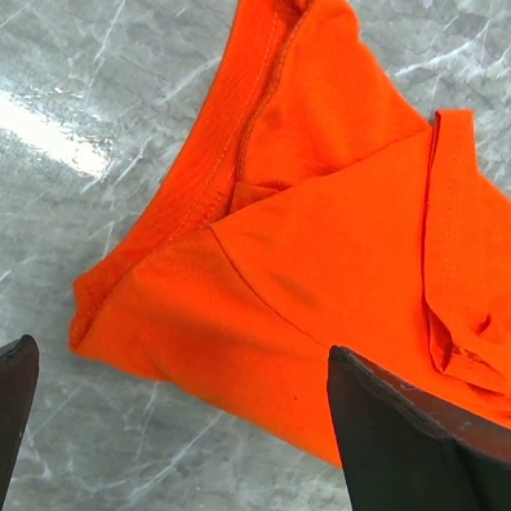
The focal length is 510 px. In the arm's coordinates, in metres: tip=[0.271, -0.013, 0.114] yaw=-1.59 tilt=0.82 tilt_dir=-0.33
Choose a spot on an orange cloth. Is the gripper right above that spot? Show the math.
Orange cloth: at (319, 220)
Where the gripper would land: (132, 313)
Error right in the image ≈ 0.090 m
Error up in the image ≈ 0.043 m
Image right, in the arm's axes = (cos(yaw), sin(yaw)) = (cos(-1.59), sin(-1.59)) = (-0.019, -1.000)
Image up, in the arm's axes = (-sin(yaw), cos(yaw)) = (1.000, -0.019)
Move = error right × image right + error up × image up = 0.090 × (-0.019, -1.000) + 0.043 × (1.000, -0.019) = (0.041, -0.091) m
Target = tip + move = (0.271, -0.013) + (0.041, -0.091) = (0.312, -0.104) m
Length of the move = √(0.041² + (-0.091)²) = 0.100 m
Lined up (within 0.02 m)? 0.100 ≥ 0.02, so no
